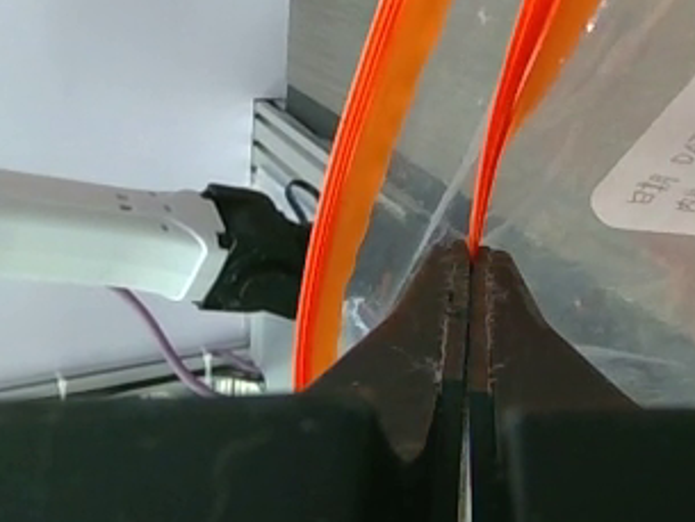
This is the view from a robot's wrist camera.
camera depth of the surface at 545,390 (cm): 8.5
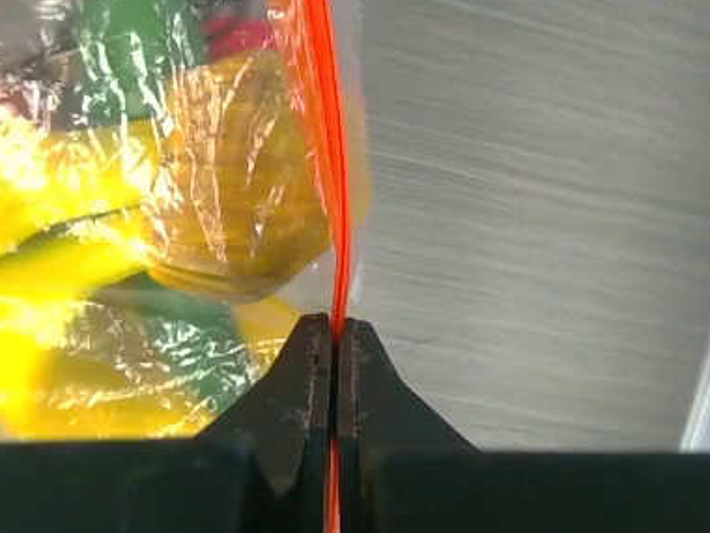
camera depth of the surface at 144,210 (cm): 18.8
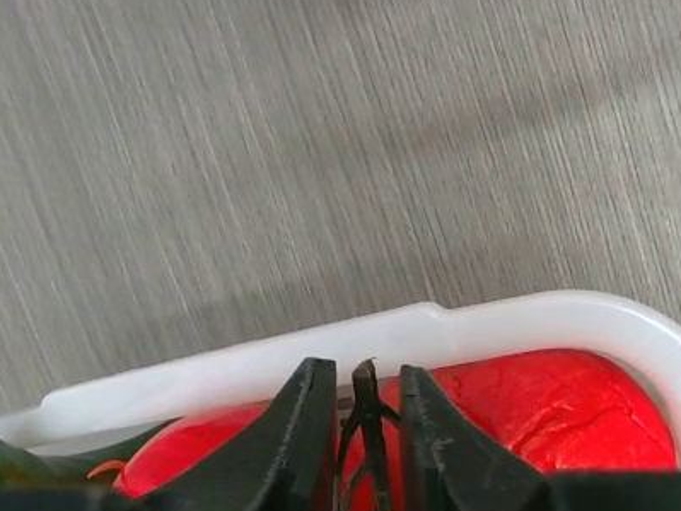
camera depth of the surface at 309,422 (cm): 10.4
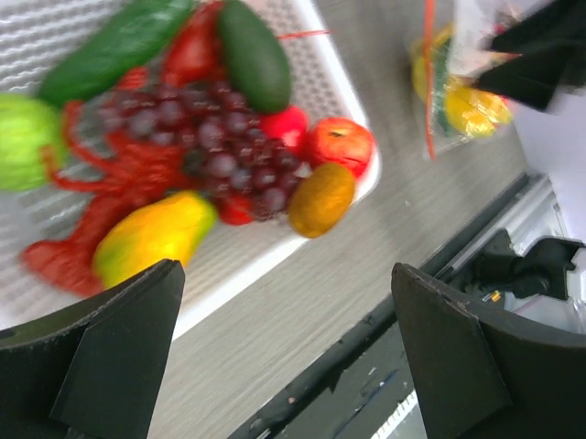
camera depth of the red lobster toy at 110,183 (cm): 30.2
